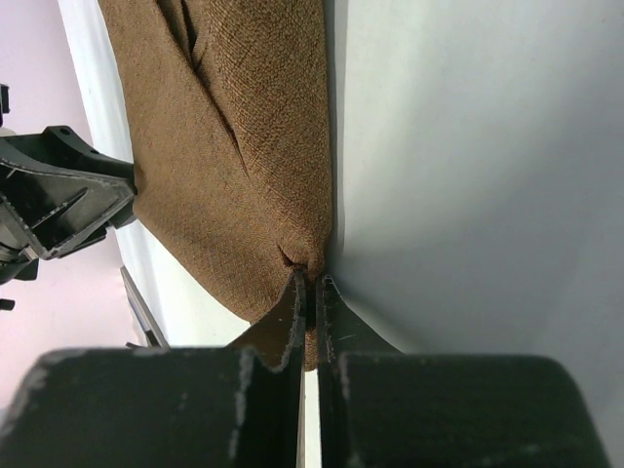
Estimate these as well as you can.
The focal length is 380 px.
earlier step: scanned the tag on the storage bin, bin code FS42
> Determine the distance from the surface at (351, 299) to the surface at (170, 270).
31.5 cm.
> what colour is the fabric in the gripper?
brown
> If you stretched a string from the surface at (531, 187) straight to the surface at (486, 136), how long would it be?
1.6 cm.
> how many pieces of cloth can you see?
one
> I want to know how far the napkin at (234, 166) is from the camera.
17.2 cm.
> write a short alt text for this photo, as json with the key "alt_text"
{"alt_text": "black robot grippers holding a brown cloth over a pale surface"}
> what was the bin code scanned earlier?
FS42
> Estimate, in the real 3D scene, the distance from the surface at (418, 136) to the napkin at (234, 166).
9.3 cm.
